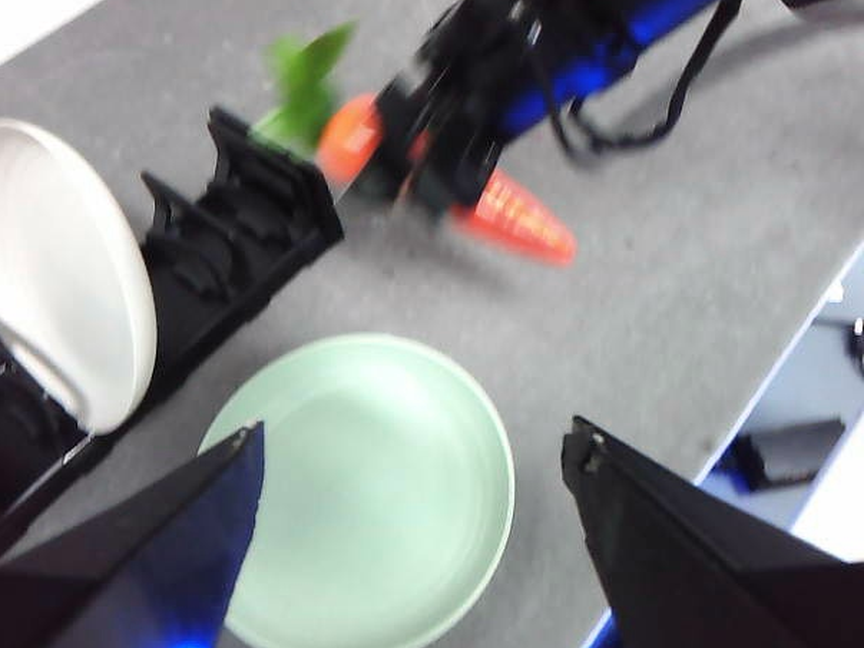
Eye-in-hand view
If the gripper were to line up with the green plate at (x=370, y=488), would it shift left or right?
Left
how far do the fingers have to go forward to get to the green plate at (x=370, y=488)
9.1 inches
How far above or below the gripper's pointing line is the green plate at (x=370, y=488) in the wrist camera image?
Down 7.1 inches
